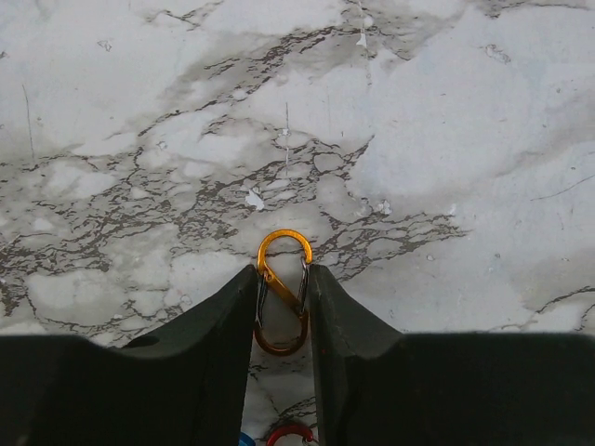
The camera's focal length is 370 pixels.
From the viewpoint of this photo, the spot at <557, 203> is 16 centimetres away.
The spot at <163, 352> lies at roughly 6 centimetres from the camera.
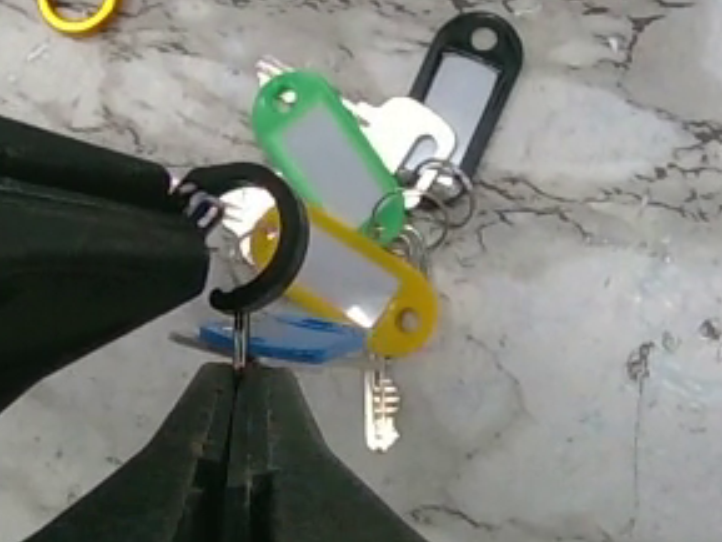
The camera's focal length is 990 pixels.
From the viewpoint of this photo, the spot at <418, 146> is 23 centimetres away.
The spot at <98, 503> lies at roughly 9 centimetres from the camera.
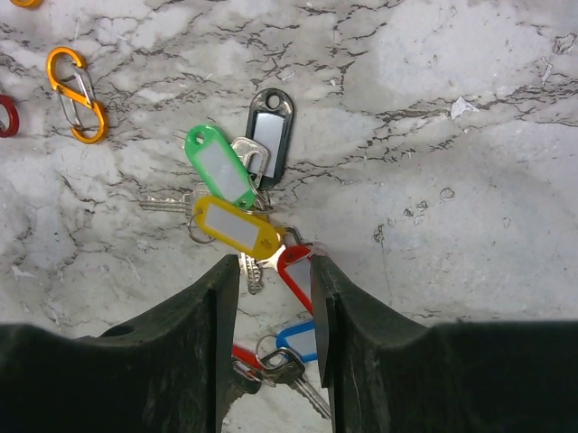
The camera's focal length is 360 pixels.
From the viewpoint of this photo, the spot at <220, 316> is 11 centimetres away.
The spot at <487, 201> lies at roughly 16 centimetres from the camera.
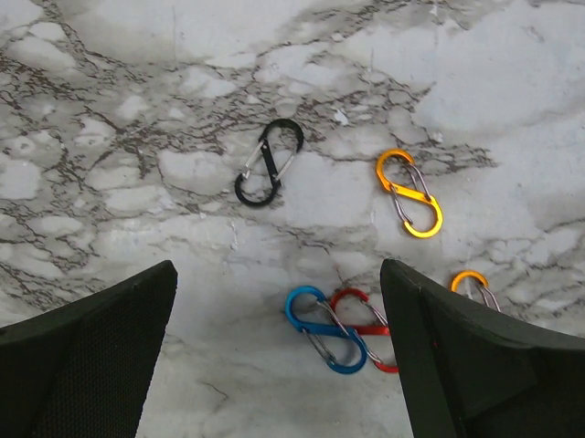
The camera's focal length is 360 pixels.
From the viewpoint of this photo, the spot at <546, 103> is 21 centimetres away.
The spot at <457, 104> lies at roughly 20 centimetres from the camera.
